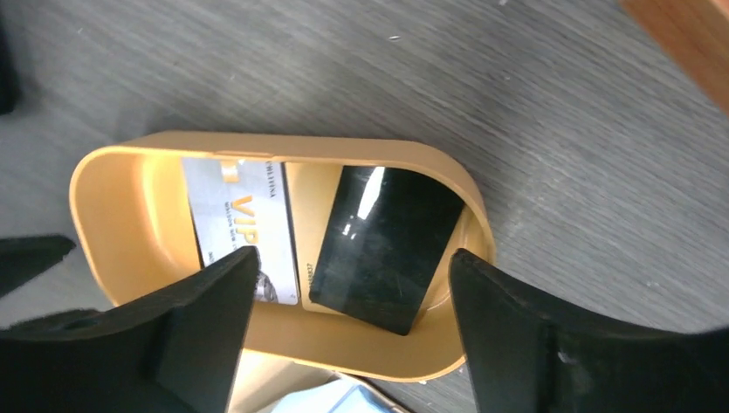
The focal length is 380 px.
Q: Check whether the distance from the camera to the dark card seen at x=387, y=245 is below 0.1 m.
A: No
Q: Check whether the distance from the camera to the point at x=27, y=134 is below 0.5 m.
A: Yes
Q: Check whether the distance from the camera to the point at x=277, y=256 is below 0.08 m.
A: No
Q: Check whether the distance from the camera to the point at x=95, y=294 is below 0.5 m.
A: Yes
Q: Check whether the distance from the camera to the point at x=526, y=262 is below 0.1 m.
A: No
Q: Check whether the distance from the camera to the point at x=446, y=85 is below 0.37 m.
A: Yes
